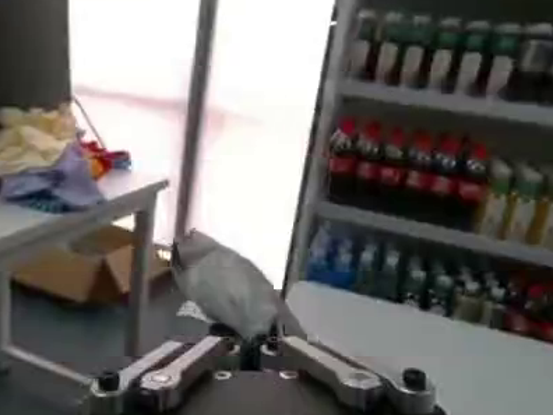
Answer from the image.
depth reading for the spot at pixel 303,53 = 2.0 m
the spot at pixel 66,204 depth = 0.8 m
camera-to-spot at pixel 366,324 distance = 0.6 m
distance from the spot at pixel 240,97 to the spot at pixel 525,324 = 1.4 m
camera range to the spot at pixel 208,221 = 2.2 m
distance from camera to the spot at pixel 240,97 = 2.1 m
